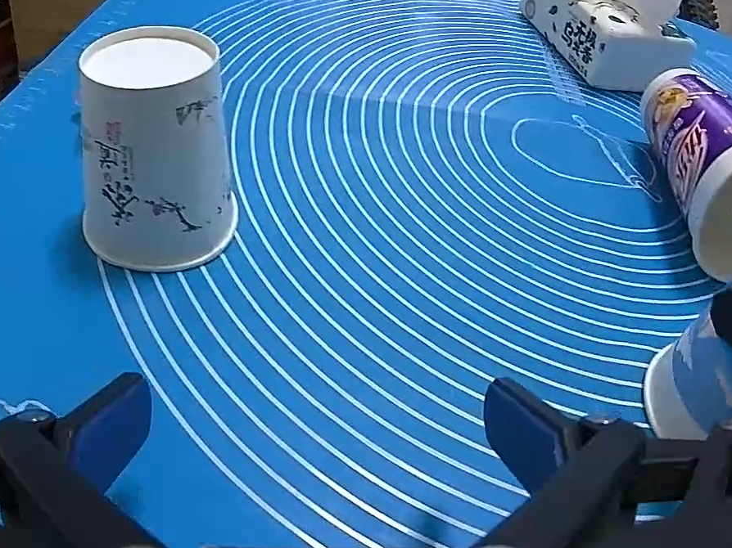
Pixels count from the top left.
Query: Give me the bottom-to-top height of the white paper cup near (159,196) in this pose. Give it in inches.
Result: ~3.0 inches
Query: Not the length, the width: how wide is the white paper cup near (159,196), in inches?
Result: ~2.1 inches
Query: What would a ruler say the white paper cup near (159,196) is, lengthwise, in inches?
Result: ~3.7 inches
